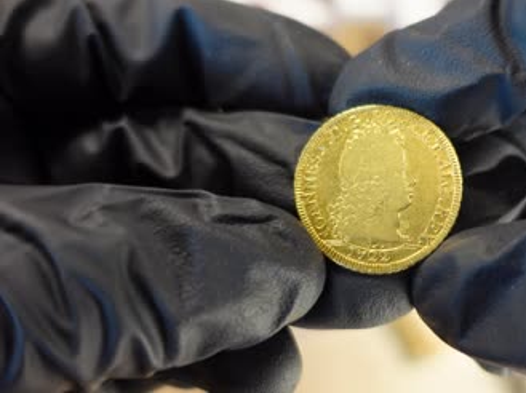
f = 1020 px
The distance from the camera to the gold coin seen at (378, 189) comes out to fifteen centimetres.
